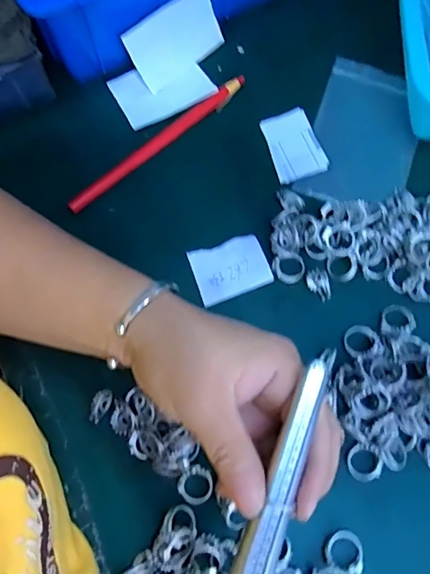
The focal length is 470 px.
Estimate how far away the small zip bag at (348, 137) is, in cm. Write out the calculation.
Edge pixels: (374, 67), (329, 200)
Physical size across the view ~ 10.8 cm
Apparent size = sqrt((374 - 329)**2 + (200 - 67)**2) = 140 px
Depth = focal length * physical size / apparent size = 470 * 10.8 / 140 = 36.3 cm
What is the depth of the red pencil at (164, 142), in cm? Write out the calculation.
Edge pixels: (70, 209), (245, 80)
Physical size across the view ~ 16.5 cm
Apparent size = sqrt((245 - 70)**2 + (209 - 80)**2) = 217 px
Depth = focal length * physical size / apparent size = 470 * 16.5 / 217 = 35.7 cm
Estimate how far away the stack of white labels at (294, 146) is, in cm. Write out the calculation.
Edge pixels: (284, 113), (306, 177)
Physical size across the view ~ 5.2 cm
Apparent size = sqrt((306 - 284)**2 + (177 - 113)**2) = 68 px
Depth = focal length * physical size / apparent size = 470 * 5.2 / 68 = 35.9 cm
